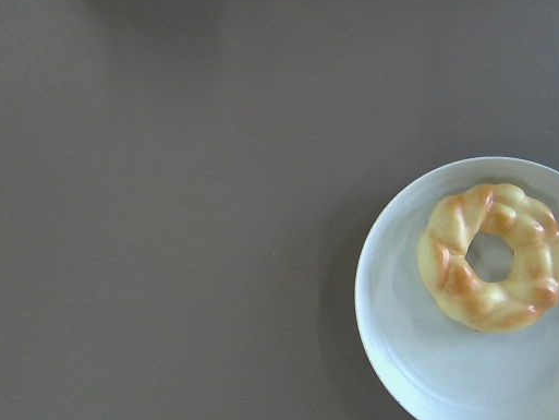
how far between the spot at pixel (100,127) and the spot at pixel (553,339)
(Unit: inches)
14.4
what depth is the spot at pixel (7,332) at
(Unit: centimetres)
35.7
